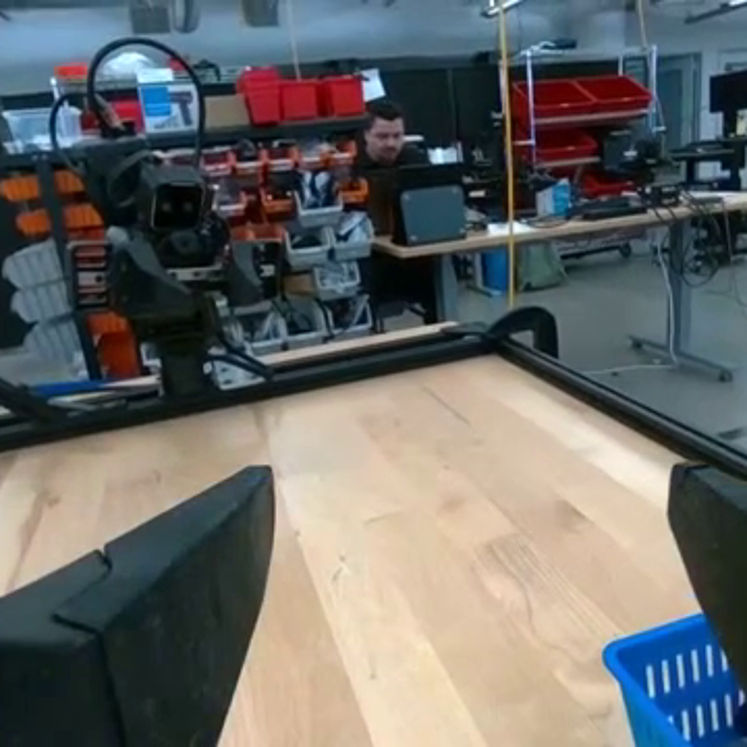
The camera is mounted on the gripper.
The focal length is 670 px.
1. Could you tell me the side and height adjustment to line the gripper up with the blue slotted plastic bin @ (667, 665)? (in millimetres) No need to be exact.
Right 92 millimetres, then down 143 millimetres.
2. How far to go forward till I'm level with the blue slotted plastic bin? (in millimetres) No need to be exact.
111 millimetres.
